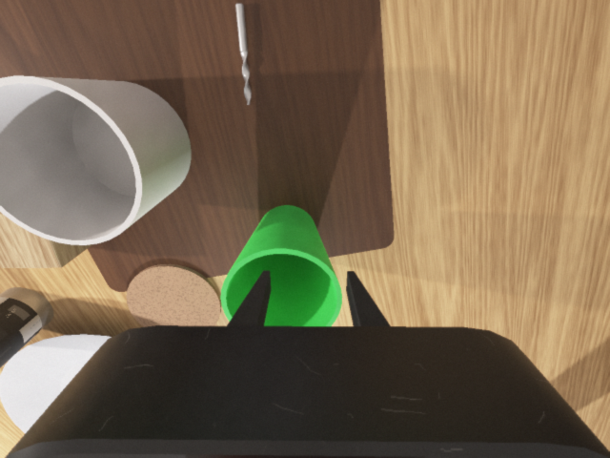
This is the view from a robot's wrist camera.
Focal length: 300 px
Prompt: If you measured from the camera, would the coaster located at (172, 297) or the mug located at (84, 157) be closer?
Response: mug

Prompt: Between pixel (52, 366) and pixel (89, 156), which is nearer the lens?
Response: pixel (89, 156)

Prompt: how far is the coaster located at (172, 297) from the mug located at (84, 157) in real life
Give it in centimetres.
Response: 13.7

Prompt: Pixel (79, 349) or pixel (301, 124), farther from camera?
Response: pixel (79, 349)

Prompt: Camera distance of the cup located at (290, 274) in centimetres?
Response: 24.1

Prompt: What depth does the camera see pixel (607, 127) at in centimetres?
Response: 22.5

Prompt: Could you estimate how far pixel (562, 40) is from the camera in centimetres?
Response: 20.1

Prompt: What distance is pixel (16, 383) from the camera at in centimetres?
Response: 30.7

